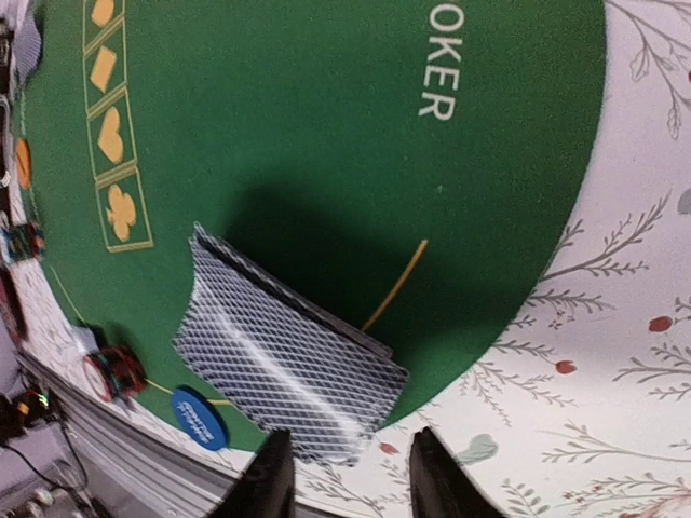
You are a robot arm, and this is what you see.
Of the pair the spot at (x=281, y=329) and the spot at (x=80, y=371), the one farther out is the spot at (x=80, y=371).
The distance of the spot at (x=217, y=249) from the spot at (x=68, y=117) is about 20 centimetres.
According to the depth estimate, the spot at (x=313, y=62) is 11 centimetres from the camera.
